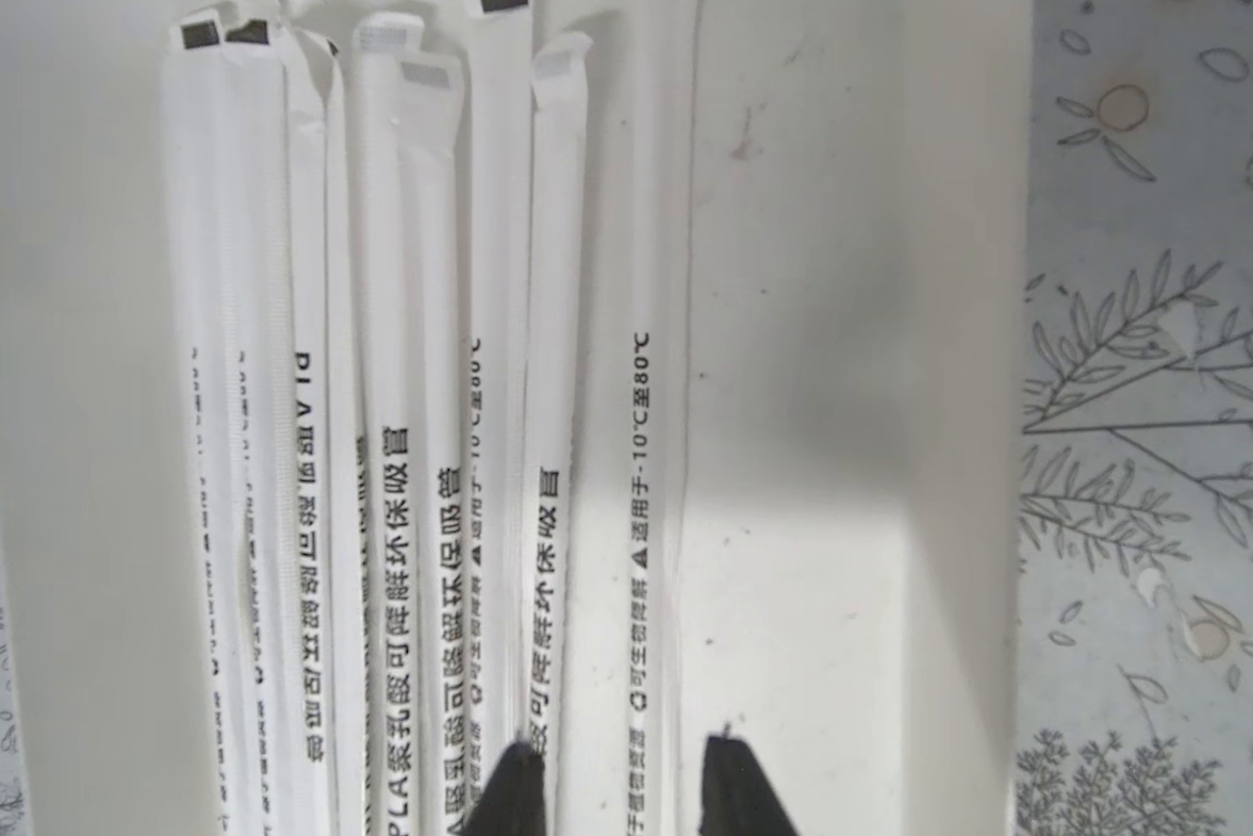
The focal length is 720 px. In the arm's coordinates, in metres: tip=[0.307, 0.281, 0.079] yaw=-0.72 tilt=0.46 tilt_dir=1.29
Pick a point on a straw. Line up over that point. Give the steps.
Straw: at (661, 230)
Going straight down, the gripper lands at: (684, 611)
Gap right in the picture ≈ -0.005 m
Gap up in the picture ≈ 0.075 m
Picture right, in the arm's axes = (cos(yaw), sin(yaw)) = (cos(-0.72), sin(-0.72)) = (0.752, -0.659)
Picture up, in the arm's axes = (-sin(yaw), cos(yaw)) = (0.659, 0.752)
Move = gap right × picture right + gap up × picture up = -0.005 × (0.752, -0.659) + 0.075 × (0.659, 0.752) = (0.046, 0.060) m
New position = tip + move = (0.307, 0.281) + (0.046, 0.060) = (0.353, 0.341) m
Length of the move = √(0.046² + 0.060²) = 0.076 m
Lined up before the move (within 0.02 m)? 0.076 ≥ 0.02, so no
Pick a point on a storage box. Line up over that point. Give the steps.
Storage box: at (828, 63)
Going straight down, the gripper lands at: (684, 611)
Gap right in the picture ≈ 0.027 m
Gap up in the picture ≈ 0.105 m
Picture right, in the arm's axes = (cos(yaw), sin(yaw)) = (cos(-0.72), sin(-0.72)) = (0.752, -0.659)
Picture up, in the arm's axes = (-sin(yaw), cos(yaw)) = (0.659, 0.752)
Move = gap right × picture right + gap up × picture up = 0.027 × (0.752, -0.659) + 0.105 × (0.659, 0.752) = (0.089, 0.061) m
New position = tip + move = (0.307, 0.281) + (0.089, 0.061) = (0.396, 0.342) m
Length of the move = √(0.089² + 0.061²) = 0.108 m
Lined up before the move (within 0.02 m)? 0.108 ≥ 0.02, so no
